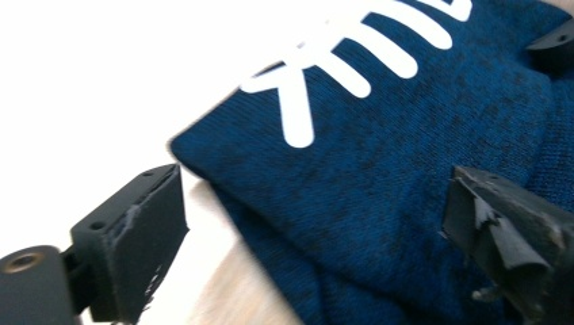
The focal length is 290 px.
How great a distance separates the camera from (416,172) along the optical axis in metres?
0.119

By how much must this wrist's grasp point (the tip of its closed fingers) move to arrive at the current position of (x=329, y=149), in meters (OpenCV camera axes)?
(0.008, -0.013, 0.011)

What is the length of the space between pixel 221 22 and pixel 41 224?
0.161m

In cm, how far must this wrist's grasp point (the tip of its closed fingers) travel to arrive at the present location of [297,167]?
0.8

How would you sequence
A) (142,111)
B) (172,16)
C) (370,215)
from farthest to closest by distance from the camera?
1. (172,16)
2. (142,111)
3. (370,215)

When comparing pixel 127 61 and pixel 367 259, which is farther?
pixel 127 61

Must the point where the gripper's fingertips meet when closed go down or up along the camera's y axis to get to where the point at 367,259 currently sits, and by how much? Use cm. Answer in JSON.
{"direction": "down", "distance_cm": 2.5}

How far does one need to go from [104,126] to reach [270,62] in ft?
0.336

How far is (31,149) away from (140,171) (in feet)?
0.203

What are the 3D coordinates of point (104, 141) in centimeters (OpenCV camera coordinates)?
(-9.7, -1.1, 15.5)

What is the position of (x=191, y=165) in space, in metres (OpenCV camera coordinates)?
(-0.039, 0.001, 0.119)

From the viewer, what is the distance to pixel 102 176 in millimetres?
145

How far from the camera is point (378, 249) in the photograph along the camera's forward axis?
10.2cm

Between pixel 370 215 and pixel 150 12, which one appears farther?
pixel 150 12

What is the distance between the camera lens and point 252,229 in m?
0.113

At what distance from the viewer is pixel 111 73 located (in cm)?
18.1

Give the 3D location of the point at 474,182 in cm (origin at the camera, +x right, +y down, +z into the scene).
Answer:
(5.2, 0.5, 8.1)

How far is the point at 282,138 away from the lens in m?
0.131

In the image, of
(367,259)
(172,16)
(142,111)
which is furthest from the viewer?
(172,16)

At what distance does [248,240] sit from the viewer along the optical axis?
0.110m

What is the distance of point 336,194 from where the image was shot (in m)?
0.110

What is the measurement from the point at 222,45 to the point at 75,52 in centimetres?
9.6

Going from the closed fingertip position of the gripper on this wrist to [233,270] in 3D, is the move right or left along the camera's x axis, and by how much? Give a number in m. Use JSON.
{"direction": "left", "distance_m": 0.032}

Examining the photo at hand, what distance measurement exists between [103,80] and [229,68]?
0.251 ft

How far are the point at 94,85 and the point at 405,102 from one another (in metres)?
0.178

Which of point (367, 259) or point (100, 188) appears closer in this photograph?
point (367, 259)

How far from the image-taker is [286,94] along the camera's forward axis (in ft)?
0.467
